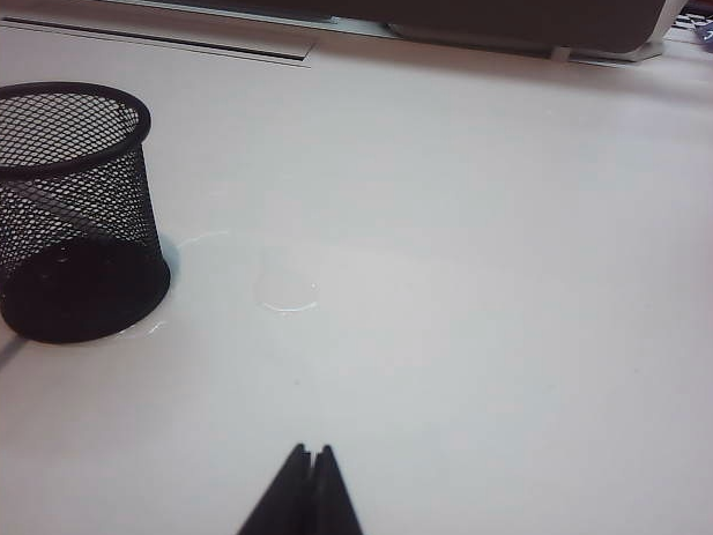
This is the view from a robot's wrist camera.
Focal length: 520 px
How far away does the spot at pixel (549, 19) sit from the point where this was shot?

Relative to the camera, the spot at pixel (549, 19) sits at a depth of 25.8 in.

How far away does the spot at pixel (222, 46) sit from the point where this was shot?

Relative to the camera, the spot at pixel (222, 46) sits at a depth of 24.7 in.

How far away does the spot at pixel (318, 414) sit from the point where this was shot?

Relative to the camera, the spot at pixel (318, 414) sits at a depth of 9.6 in.

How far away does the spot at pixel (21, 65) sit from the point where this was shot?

Relative to the camera, the spot at pixel (21, 65) sits at a depth of 20.9 in.

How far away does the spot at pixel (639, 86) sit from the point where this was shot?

Relative to the camera, the spot at pixel (639, 86) sits at a depth of 26.0 in.

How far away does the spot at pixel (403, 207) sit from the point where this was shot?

Relative to the camera, the spot at pixel (403, 207) sits at a depth of 15.3 in.

